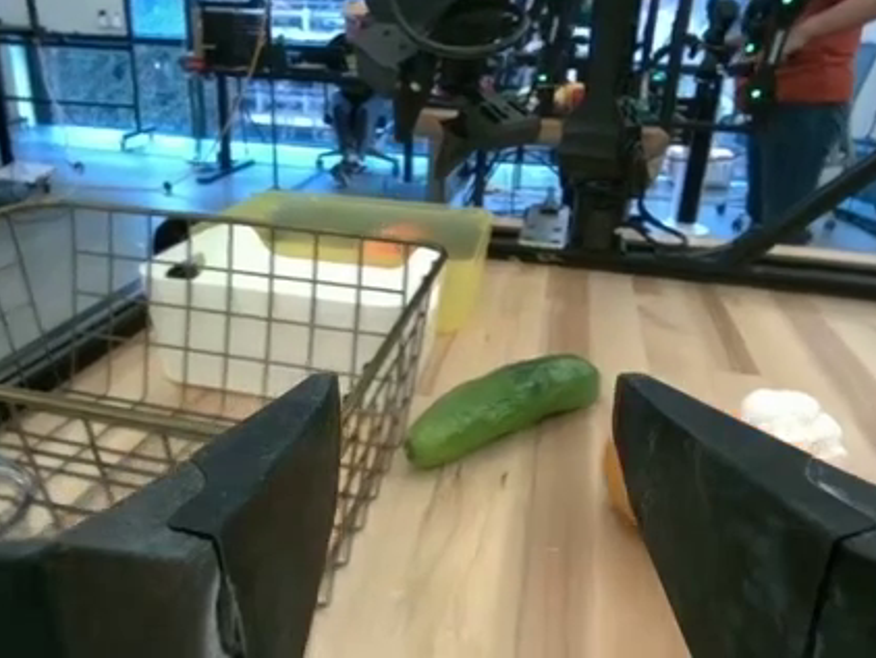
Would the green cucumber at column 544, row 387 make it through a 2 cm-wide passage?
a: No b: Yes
a
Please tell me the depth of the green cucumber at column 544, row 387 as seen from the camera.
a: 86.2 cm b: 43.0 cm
b
